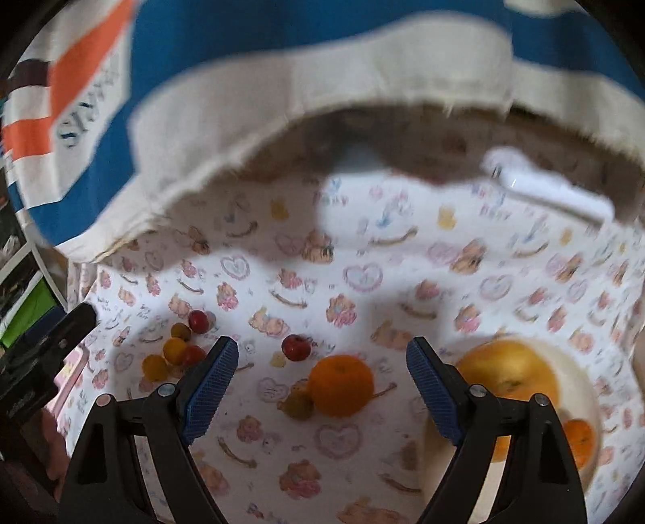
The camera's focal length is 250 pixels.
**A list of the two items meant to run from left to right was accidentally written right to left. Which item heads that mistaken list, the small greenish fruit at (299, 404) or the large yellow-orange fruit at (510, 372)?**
The large yellow-orange fruit

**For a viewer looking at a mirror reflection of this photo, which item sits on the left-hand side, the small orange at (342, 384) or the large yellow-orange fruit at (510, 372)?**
The large yellow-orange fruit

